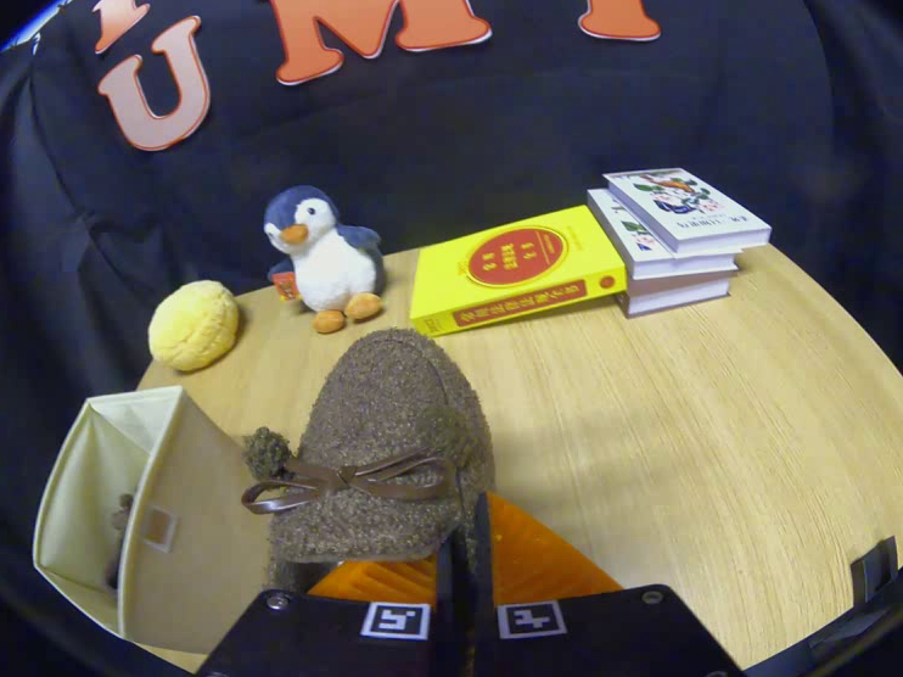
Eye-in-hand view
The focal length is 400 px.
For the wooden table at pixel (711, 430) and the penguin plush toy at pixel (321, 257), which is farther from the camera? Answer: The penguin plush toy is the farther one.
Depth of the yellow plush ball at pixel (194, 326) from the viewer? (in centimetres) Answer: Roughly 49.7 centimetres.
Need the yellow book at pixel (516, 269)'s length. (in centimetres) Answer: Roughly 26.1 centimetres at its longest.
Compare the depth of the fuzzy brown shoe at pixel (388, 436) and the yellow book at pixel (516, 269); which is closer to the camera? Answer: Going with the fuzzy brown shoe.
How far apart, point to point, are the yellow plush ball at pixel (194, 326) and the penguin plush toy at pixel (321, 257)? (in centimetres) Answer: The distance is about 23.6 centimetres.
